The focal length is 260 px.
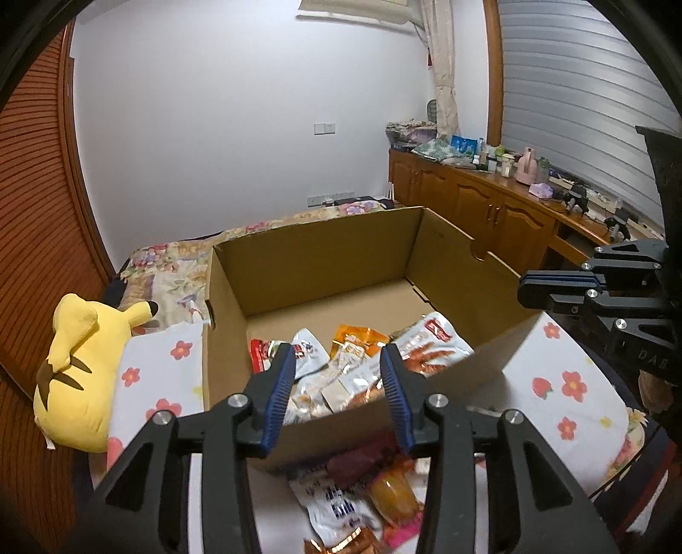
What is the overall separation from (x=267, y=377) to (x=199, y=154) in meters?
1.939

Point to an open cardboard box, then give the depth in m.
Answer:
[324, 259], 0.352 m

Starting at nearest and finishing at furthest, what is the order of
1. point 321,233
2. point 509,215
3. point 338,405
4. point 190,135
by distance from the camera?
point 338,405 → point 321,233 → point 509,215 → point 190,135

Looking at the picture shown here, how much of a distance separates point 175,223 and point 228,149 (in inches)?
26.92

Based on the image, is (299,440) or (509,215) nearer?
(299,440)

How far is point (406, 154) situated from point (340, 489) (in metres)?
2.108

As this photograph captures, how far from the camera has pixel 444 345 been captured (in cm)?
27.5

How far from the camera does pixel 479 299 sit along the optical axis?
288 mm

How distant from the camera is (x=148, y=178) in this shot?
1414 millimetres

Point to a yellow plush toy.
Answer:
(81, 375)

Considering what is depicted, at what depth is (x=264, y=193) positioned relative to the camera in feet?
6.153

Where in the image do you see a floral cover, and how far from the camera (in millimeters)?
[179, 264], 996 millimeters

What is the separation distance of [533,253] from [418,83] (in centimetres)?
174.0

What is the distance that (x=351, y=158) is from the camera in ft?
6.471

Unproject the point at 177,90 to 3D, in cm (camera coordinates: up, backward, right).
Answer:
(130.0, -115.3, -109.0)

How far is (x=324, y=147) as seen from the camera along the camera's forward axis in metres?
1.837

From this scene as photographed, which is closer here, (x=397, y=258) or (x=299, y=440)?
(x=299, y=440)

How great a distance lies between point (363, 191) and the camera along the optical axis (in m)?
2.192

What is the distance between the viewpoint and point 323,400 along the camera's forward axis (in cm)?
24.3

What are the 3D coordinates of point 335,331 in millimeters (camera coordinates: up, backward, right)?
(-65, -337, -4)
